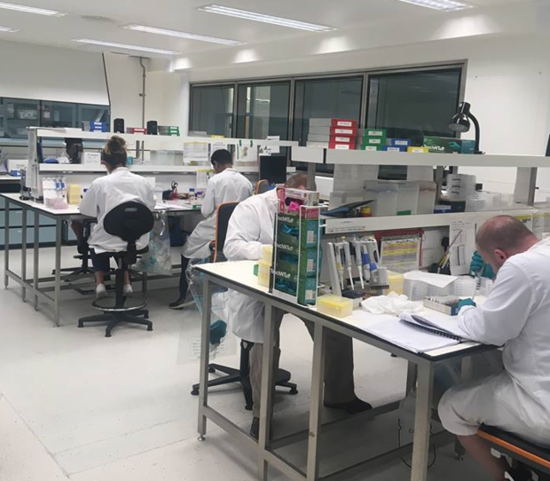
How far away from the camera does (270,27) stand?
19.3 ft

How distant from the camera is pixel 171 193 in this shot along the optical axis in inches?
206

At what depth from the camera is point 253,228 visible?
2.87 m

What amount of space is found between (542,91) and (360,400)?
3.01 metres

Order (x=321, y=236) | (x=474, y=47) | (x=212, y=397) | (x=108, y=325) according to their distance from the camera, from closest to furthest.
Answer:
(x=321, y=236) → (x=212, y=397) → (x=108, y=325) → (x=474, y=47)

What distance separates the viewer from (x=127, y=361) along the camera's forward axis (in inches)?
134

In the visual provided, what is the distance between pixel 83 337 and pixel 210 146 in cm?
228

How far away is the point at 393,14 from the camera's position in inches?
200

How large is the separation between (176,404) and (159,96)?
6.93 meters

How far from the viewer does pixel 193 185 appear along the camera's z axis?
18.1ft

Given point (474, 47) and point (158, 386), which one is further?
point (474, 47)

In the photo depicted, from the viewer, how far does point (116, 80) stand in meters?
8.48

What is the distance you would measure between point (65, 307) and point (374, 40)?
365cm

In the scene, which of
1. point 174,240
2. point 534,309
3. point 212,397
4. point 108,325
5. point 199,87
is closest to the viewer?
point 534,309

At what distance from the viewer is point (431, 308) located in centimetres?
216

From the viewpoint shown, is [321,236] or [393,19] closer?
[321,236]

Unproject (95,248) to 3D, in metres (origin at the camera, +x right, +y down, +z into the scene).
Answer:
(-1.19, 0.05, 3.92)

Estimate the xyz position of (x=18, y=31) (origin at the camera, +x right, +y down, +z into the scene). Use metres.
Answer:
(-2.93, -2.39, 6.75)

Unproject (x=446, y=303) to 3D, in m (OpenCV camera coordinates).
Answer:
(0.62, 0.23, 2.13)

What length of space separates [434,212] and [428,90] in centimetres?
339

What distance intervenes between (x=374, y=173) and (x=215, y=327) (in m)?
1.07

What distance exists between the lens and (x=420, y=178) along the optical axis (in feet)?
8.94

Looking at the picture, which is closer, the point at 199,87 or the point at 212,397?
the point at 212,397
